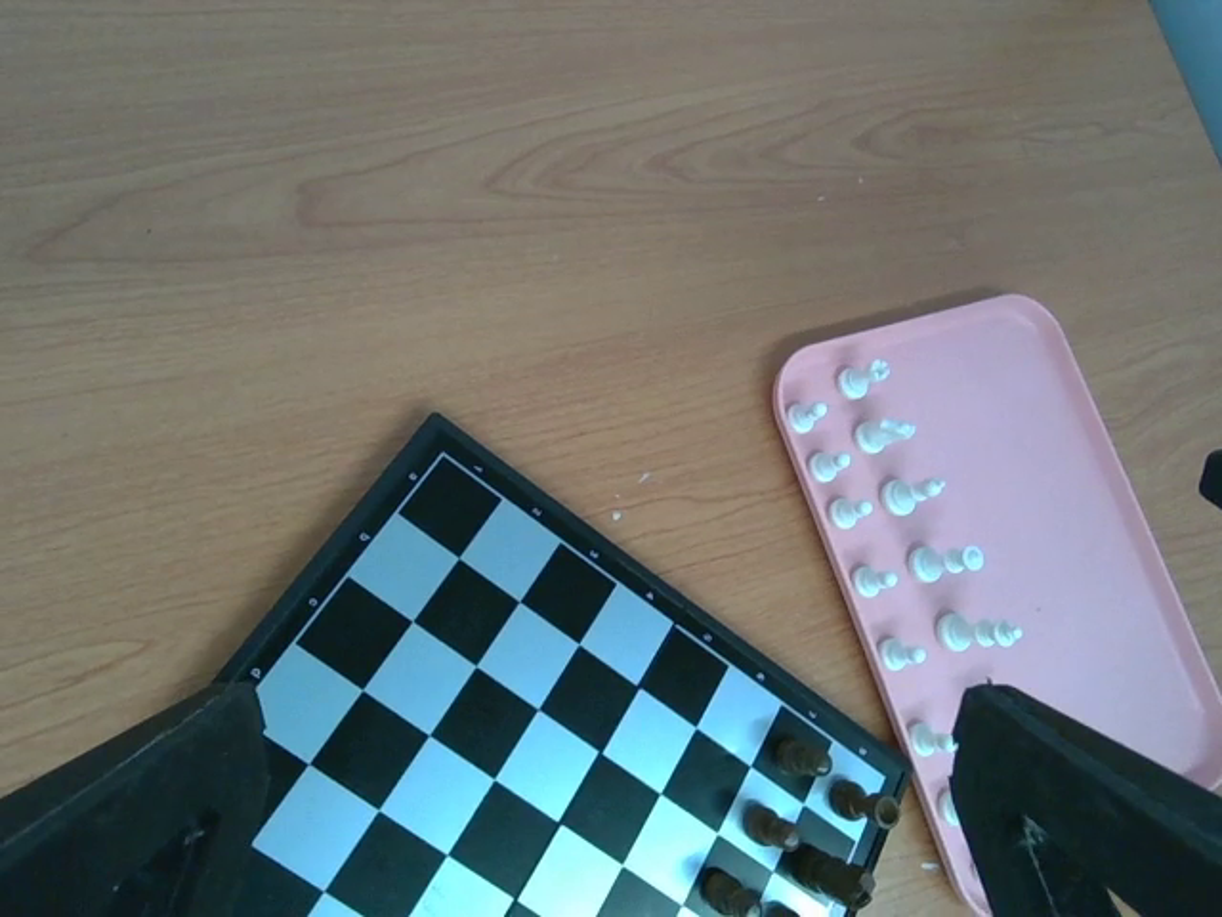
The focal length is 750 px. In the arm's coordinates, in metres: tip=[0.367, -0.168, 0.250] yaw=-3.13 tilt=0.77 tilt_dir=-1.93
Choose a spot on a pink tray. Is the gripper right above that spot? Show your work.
Pink tray: pixel (986, 381)
Going straight down, the gripper lands at: (425, 689)
Offset right in the picture ≈ 0.321 m
Offset up in the picture ≈ 0.176 m
Picture right, in the arm's axes = (cos(yaw), sin(yaw)) = (cos(-3.13), sin(-3.13)) = (-1.000, -0.012)
Picture up, in the arm's axes = (-sin(yaw), cos(yaw)) = (0.012, -1.000)
Move = offset right * picture right + offset up * picture up = 0.321 * (-1.000, -0.012) + 0.176 * (0.012, -1.000) = (-0.319, -0.180) m
Goal = tip + move = (0.367, -0.168) + (-0.319, -0.180) = (0.048, -0.348) m
Distance to move = sqrt((-0.319)^2 + (-0.180)^2) = 0.366 m
Lined up (within 0.02 m)? 0.366 >= 0.02, so no
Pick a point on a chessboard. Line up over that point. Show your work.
Chessboard: pixel (516, 730)
Going straight down, the gripper lands at: (425, 689)
Offset right in the picture ≈ 0.038 m
Offset up in the picture ≈ -0.016 m
Picture right, in the arm's axes = (cos(yaw), sin(yaw)) = (cos(-3.13), sin(-3.13)) = (-1.000, -0.012)
Picture up, in the arm's axes = (-sin(yaw), cos(yaw)) = (0.012, -1.000)
Move = offset right * picture right + offset up * picture up = 0.038 * (-1.000, -0.012) + (-0.016) * (0.012, -1.000) = (-0.038, 0.016) m
Goal = tip + move = (0.367, -0.168) + (-0.038, 0.016) = (0.329, -0.152) m
Distance to move = sqrt((-0.038)^2 + 0.016^2) = 0.041 m
Lined up to begin with (within 0.02 m)? 0.041 >= 0.02, so no
